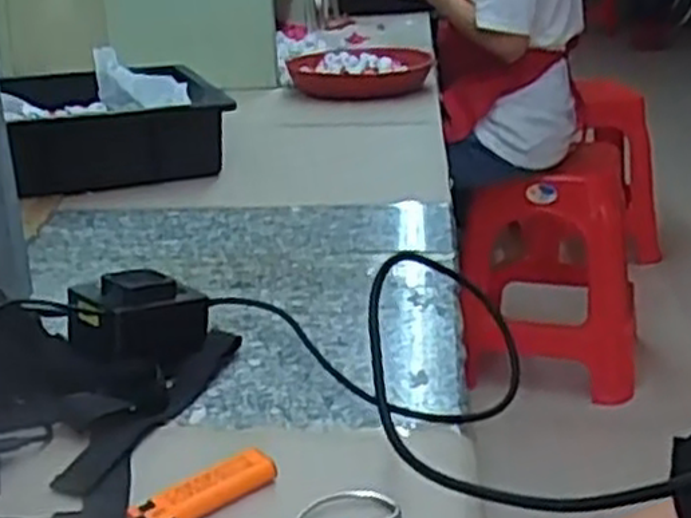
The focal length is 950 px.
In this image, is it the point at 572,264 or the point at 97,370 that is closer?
the point at 97,370

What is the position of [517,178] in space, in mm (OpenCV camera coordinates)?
(379, -177, 2098)

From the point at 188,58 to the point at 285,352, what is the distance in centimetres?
145.8

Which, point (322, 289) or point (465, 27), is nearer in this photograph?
point (322, 289)

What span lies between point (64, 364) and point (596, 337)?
1721 millimetres

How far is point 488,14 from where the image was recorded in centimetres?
183.0

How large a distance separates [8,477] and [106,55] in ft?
2.919

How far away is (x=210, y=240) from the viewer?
0.951 meters

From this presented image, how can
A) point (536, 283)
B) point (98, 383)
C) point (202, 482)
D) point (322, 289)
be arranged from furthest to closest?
point (536, 283) > point (322, 289) > point (98, 383) > point (202, 482)

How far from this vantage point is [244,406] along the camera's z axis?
61.9 cm

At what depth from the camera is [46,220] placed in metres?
1.021

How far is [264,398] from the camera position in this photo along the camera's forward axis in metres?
0.628

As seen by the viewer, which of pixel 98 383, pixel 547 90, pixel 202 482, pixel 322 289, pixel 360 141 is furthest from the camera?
pixel 547 90

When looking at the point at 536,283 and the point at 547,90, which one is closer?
the point at 547,90

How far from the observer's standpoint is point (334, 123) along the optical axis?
1.462 meters

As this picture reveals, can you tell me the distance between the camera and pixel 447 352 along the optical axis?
683mm

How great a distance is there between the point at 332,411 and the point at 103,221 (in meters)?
0.505

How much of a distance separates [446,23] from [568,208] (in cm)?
47.6

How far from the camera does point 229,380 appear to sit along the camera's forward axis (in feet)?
2.129

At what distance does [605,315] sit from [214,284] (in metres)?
1.457

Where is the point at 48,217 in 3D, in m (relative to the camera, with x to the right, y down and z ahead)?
(-0.329, -0.046, 1.046)

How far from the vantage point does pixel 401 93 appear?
157.1 centimetres

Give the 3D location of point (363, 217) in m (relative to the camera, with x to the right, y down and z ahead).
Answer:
(0.019, -0.043, 0.992)
